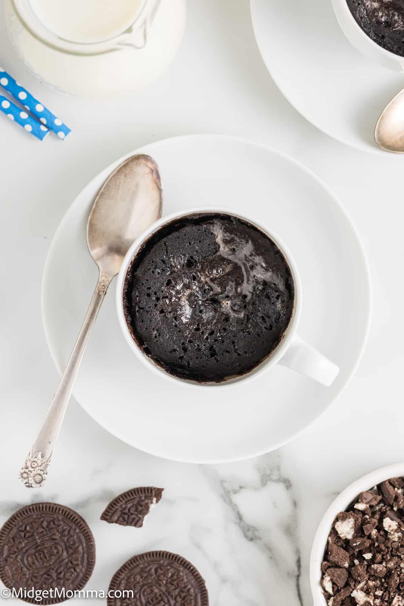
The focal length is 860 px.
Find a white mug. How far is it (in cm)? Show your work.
Position in the image: (281, 352)
Endpoints: (127, 256), (336, 374)
Apparent span = √((336 - 127)² + (374 - 256)²) = 240 px
Actual span ≈ 10.1 cm
Distance from the camera = focal length · actual span / apparent span = 860 · 10.1 / 240 = 36.2 cm
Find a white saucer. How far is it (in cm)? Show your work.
Position in the image: (241, 404)
Endpoints: (112, 433), (318, 181)
Apparent span = √((318 - 112)² + (433 - 181)²) = 325 px
Actual span ≈ 15.1 cm
Distance from the camera = focal length · actual span / apparent span = 860 · 15.1 / 325 = 40.0 cm
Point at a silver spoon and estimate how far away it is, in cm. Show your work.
Position in the image: (109, 254)
Endpoints: (29, 486), (143, 157)
Apparent span = √((143 - 29)² + (486 - 157)²) = 348 px
Actual span ≈ 15.9 cm
Distance from the camera = focal length · actual span / apparent span = 860 · 15.9 / 348 = 39.3 cm
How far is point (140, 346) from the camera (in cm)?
37.1
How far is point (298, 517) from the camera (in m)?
0.44
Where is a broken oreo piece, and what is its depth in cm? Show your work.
Position in the image: (132, 506)
Endpoints: (104, 520), (163, 489)
Apparent span = √((163 - 104)² + (520 - 489)²) = 67 px
Actual span ≈ 3.4 cm
Distance from the camera = focal length · actual span / apparent span = 860 · 3.4 / 67 = 43.6 cm
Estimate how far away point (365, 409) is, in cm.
43.5
